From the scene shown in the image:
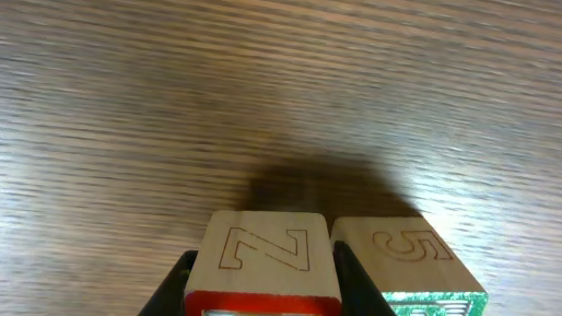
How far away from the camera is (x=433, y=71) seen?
0.095 meters

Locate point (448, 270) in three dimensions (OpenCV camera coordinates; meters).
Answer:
(0.042, 0.028, 0.094)

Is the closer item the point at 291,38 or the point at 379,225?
the point at 291,38

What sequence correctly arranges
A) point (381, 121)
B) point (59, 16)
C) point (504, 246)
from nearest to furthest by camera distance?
point (59, 16) → point (381, 121) → point (504, 246)

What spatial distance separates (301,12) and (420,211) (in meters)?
0.071

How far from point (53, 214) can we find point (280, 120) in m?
0.072

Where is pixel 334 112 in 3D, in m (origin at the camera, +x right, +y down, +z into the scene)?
(0.014, -0.012, 0.096)

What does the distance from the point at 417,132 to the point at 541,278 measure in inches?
3.17

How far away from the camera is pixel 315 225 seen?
3.70 inches

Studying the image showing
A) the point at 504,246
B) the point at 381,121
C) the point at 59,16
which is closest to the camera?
the point at 59,16

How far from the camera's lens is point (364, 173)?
10.6cm

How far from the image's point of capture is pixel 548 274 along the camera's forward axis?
13.3 centimetres

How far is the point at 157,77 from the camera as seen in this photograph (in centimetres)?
8.7

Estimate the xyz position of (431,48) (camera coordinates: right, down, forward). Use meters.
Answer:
(0.038, -0.028, 0.092)

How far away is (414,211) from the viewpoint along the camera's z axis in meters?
0.114

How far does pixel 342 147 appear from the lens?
0.101m

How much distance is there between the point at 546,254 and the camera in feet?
0.422

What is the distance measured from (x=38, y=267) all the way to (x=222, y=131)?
7.5 cm

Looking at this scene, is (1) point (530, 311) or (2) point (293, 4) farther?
(1) point (530, 311)

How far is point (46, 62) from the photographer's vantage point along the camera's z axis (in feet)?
0.269

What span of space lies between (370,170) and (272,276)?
46 mm

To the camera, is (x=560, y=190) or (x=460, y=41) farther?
(x=560, y=190)

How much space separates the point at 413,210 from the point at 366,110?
38 mm
